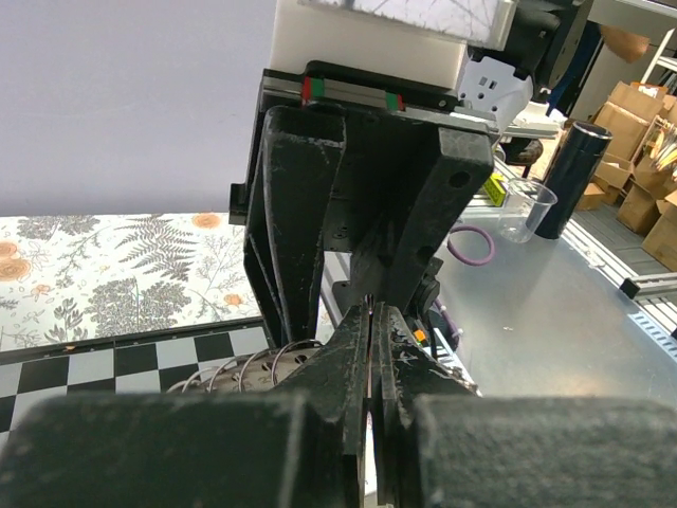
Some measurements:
Query: Which has the lower depth value, the surface at column 152, row 308 or the surface at column 374, row 193?
Result: The surface at column 374, row 193 is closer to the camera.
Query: what is distance of the surface at column 133, row 36 to the camera
Result: Roughly 57.1cm from the viewpoint.
Query: Say whether the surface at column 102, row 138 sits closer to the lens than the surface at column 124, row 386 does.
Result: no
Query: Work out how far the surface at column 398, row 156 is from the camera's viewpoint.
Result: I'd estimate 14.9cm.
Query: What is the distance between the camera and the surface at column 425, row 286?
Result: The depth is 44.6cm.
Query: Give me the direct distance from the surface at column 124, row 386 to the surface at column 102, row 138.
Result: Straight line: 36.1cm.
